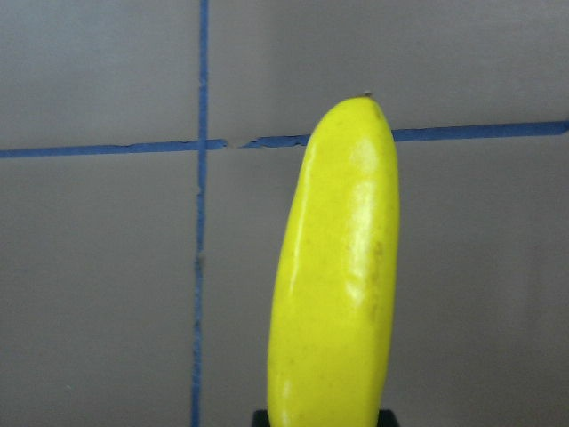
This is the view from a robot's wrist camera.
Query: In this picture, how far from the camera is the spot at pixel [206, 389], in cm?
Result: 39.4 cm
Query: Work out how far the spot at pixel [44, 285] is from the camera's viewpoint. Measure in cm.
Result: 47.6 cm
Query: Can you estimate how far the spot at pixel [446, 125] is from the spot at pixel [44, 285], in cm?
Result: 46.0 cm
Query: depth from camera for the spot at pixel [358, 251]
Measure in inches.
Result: 4.8 in
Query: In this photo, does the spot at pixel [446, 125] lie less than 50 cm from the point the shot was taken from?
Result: yes
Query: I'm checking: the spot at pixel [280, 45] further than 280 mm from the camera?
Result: yes
